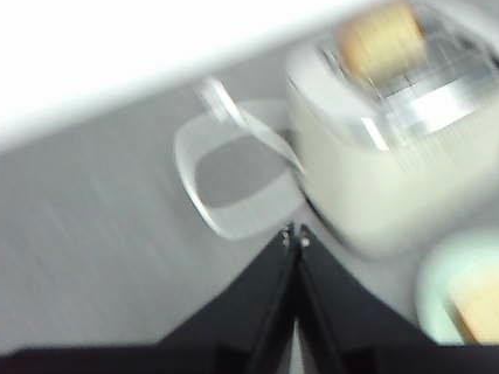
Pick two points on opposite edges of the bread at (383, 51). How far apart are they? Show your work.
True span ≈ 7.2 cm
Opposite edges: (366, 13), (394, 75)
Span in pixels = √((394 − 366)² + (75 − 13)²) = 68 px
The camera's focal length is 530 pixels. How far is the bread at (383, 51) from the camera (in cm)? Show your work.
Distance from the camera = focal length × true span ÷ span in pixels = 530 × 7.2 ÷ 68 = 56.1 cm
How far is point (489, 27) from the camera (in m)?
0.61
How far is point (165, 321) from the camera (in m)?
0.56
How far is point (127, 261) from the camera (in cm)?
62.4
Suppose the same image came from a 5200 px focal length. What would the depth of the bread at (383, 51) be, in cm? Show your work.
Distance from the camera = focal length × true span ÷ span in pixels = 5200 × 7.2 ÷ 68 = 550.6 cm
